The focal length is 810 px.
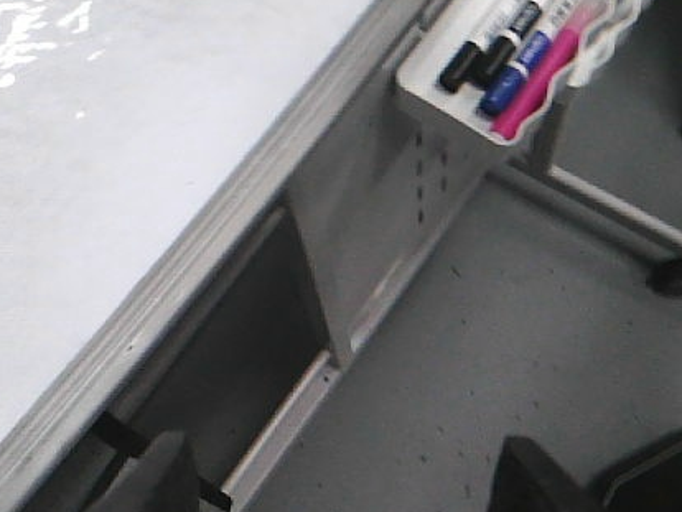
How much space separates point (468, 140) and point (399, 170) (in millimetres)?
113

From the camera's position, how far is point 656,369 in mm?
1115

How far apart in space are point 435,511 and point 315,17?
2.809 ft

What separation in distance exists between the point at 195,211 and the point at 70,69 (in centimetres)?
6.6

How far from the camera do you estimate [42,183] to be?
0.884 ft

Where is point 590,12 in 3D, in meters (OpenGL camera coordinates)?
(0.159, 0.155, -0.522)

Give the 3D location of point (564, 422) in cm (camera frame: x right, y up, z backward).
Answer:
(30.0, -22.4, -109.3)

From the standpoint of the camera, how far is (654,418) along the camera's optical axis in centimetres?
108.8

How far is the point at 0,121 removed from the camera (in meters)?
0.260

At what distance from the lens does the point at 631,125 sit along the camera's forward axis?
49.91 inches

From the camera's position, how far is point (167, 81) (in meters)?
0.290

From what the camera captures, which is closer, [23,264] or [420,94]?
[23,264]

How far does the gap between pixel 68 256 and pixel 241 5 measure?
0.365ft

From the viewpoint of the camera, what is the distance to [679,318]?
3.748 ft

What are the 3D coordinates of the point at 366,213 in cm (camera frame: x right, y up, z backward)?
(1.8, 3.1, -58.0)

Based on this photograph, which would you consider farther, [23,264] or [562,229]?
[562,229]

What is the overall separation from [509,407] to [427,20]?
2.367 ft

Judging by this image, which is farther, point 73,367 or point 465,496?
point 465,496

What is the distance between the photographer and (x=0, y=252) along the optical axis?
0.264 m

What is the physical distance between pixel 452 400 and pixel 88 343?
0.877m

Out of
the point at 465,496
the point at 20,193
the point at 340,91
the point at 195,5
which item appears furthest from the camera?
the point at 465,496

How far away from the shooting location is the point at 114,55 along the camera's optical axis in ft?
0.913

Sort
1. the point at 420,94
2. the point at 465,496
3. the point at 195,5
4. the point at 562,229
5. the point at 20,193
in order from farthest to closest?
1. the point at 562,229
2. the point at 465,496
3. the point at 420,94
4. the point at 195,5
5. the point at 20,193
